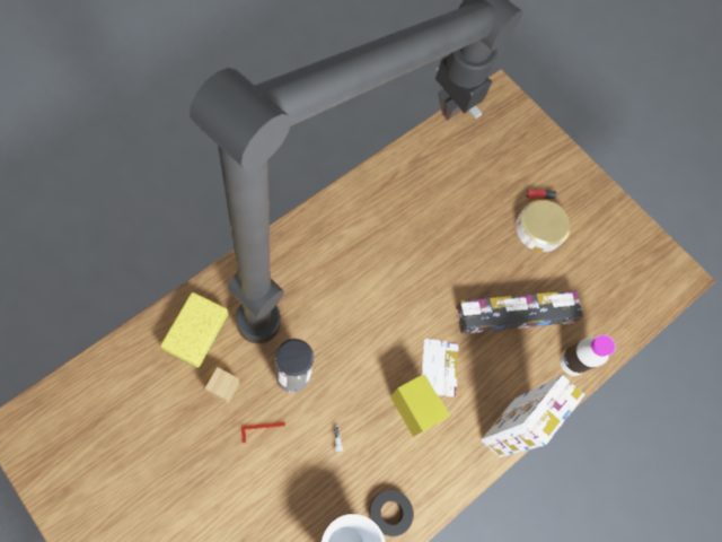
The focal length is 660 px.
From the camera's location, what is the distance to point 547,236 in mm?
1119

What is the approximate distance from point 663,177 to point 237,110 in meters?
2.060

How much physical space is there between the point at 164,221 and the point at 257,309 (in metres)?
1.199

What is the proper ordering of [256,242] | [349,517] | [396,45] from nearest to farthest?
[396,45], [256,242], [349,517]

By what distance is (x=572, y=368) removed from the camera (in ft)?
3.451

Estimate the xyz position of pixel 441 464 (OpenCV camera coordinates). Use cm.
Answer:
(12.0, 29.1, 99.9)

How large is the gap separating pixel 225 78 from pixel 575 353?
738 mm

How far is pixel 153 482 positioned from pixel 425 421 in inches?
15.89

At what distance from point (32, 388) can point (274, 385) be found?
366 millimetres

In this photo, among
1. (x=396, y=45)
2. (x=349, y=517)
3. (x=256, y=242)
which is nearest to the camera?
(x=396, y=45)

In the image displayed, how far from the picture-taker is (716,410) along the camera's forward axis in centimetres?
196.1

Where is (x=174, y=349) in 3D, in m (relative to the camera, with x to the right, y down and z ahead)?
(-0.282, 0.119, 0.975)

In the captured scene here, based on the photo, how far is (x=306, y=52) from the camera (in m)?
2.235

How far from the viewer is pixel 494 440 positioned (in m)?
0.976

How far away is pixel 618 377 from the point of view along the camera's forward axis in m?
1.959

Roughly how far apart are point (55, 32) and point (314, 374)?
5.776 feet

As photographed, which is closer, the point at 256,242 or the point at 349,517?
the point at 256,242

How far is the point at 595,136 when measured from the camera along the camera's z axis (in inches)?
88.66

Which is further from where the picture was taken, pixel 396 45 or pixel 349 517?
pixel 349 517

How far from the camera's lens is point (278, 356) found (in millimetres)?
891

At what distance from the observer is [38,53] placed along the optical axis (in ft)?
6.919

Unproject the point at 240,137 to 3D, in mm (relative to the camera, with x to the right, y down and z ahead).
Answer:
(-89, -99, 480)
